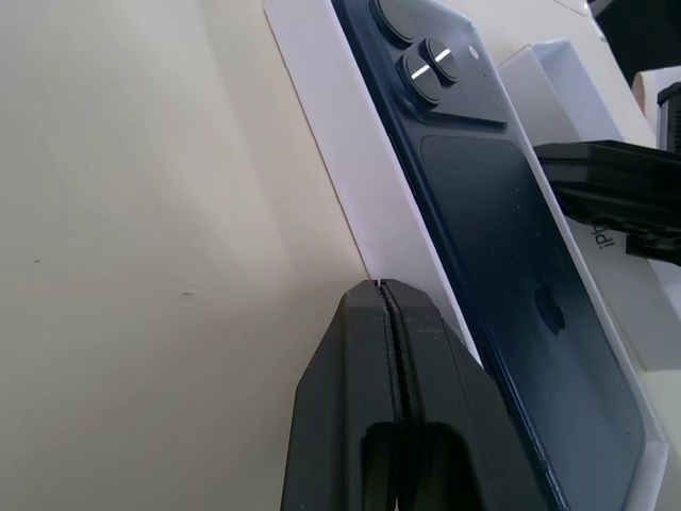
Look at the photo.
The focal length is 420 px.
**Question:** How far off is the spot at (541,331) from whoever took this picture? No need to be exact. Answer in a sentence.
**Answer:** By my estimate, the spot at (541,331) is 11 cm from the camera.

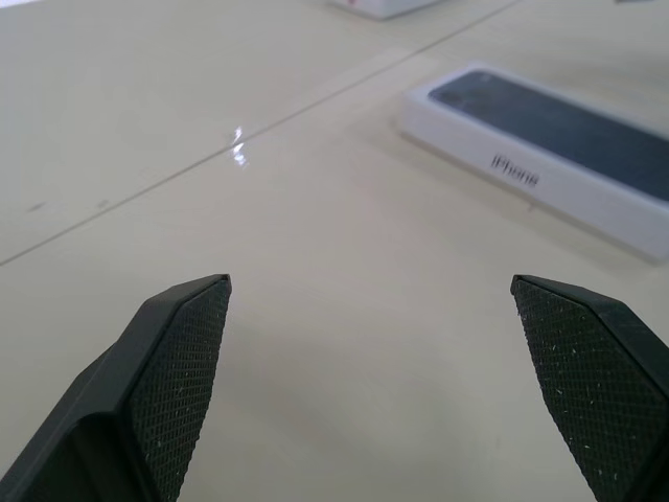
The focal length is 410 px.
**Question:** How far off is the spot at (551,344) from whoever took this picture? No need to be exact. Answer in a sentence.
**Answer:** By my estimate, the spot at (551,344) is 9 cm from the camera.

